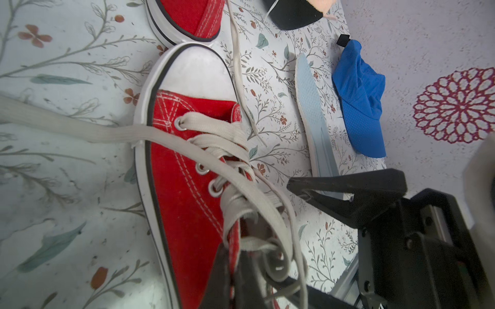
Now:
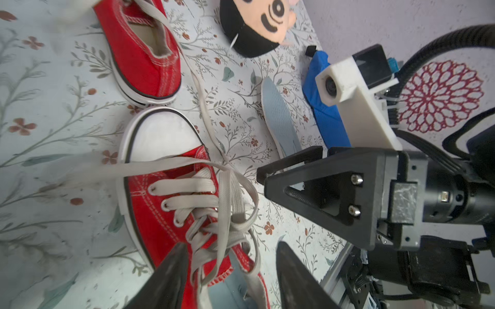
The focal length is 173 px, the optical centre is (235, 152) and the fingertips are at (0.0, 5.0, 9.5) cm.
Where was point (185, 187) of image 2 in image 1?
[220, 131]
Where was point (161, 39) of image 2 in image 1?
out of view
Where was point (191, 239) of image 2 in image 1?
[220, 190]
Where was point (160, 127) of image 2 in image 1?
[202, 61]
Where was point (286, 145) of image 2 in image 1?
[314, 131]
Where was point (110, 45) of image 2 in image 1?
out of view
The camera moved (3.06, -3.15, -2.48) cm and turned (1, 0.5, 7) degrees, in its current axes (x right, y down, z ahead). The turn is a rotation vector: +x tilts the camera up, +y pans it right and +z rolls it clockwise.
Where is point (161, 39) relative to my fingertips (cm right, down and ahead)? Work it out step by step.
In image 1: out of view, so can't triangulate
Estimated depth ≈ 16.4 cm
Right of the camera ≈ -7.0 cm
Down from the camera ≈ -10.1 cm
From the fingertips = (right, down, depth) - fingertips = (-7.0, -10.1, 16.4) - (0.0, 5.0, 9.5) = (-7.0, -15.1, 6.9) cm
Between the fingers? no
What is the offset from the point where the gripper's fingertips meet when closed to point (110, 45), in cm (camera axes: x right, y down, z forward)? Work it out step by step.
In image 1: out of view, so can't triangulate
Estimated depth ≈ 15.9 cm
Right of the camera ≈ -11.4 cm
Down from the camera ≈ -9.3 cm
From the fingertips = (right, down, depth) - fingertips = (-11.4, -9.3, 15.9) - (0.0, 5.0, 9.5) = (-11.4, -14.3, 6.4) cm
Between the fingers? no
